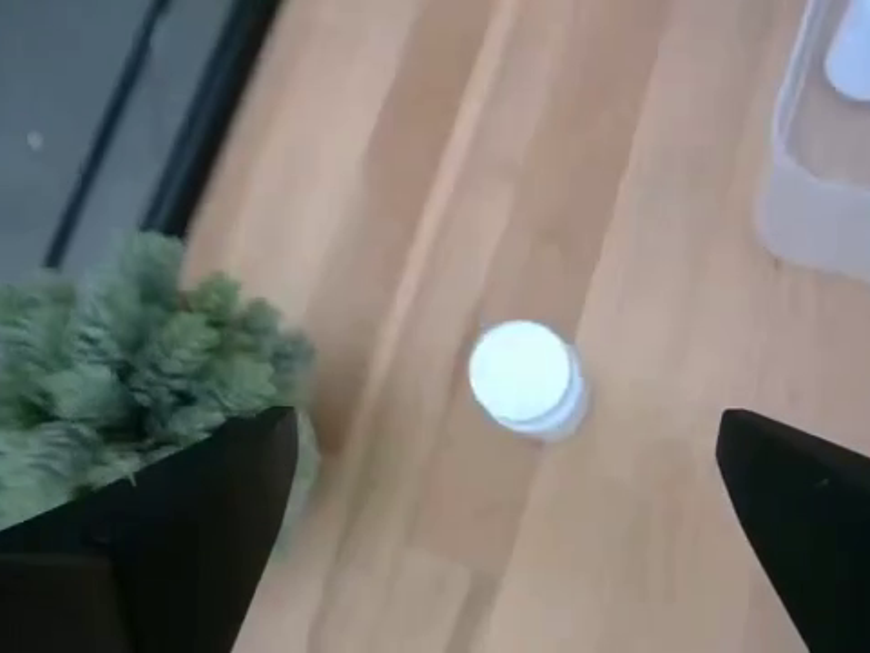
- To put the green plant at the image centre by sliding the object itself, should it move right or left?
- right
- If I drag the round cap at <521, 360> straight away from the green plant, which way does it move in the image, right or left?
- right
